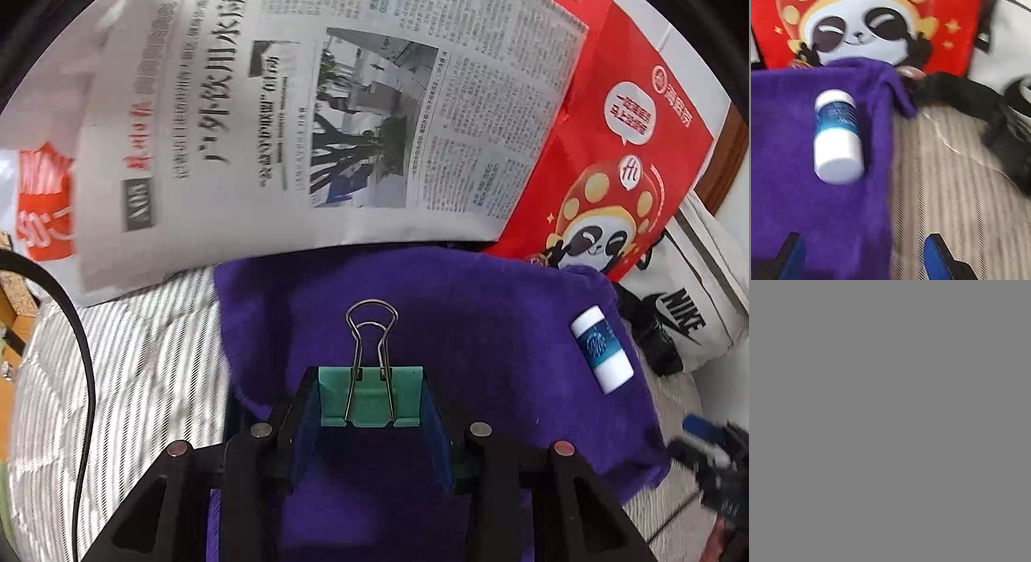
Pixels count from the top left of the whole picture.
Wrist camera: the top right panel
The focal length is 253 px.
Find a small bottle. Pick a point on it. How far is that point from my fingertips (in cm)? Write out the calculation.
Where the fingertips would meet: pixel (866, 243), depth ≈ 12.9 cm
Small bottle: pixel (837, 137), depth ≈ 18.6 cm
Forward = object depth − fingertip depth = 18.6 − 12.9 = 5.7 cm
Right of the fingertips ≈ -2.1 cm
Down from the fingertips ≈ -6.3 cm
Straight-line distance = √(forward² + right² + down²) = √(5.7² + (-2.1)² + (-6.3)²) = 8.8 cm
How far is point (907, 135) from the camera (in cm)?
23.5
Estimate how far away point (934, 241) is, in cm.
10.5
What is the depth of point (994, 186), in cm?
20.0
